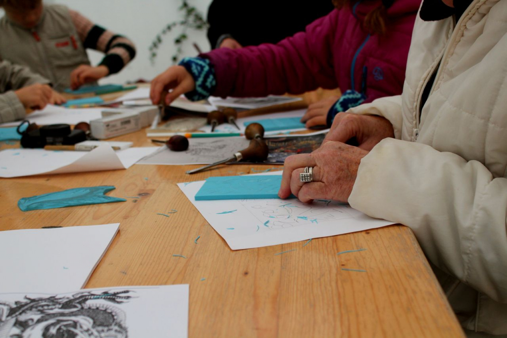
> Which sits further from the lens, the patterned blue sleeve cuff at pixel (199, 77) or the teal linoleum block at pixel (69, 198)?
patterned blue sleeve cuff
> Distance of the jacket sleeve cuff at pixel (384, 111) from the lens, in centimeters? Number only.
85.8
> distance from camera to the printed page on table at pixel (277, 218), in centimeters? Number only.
66.2
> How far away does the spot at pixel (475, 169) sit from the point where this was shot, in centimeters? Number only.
62.8
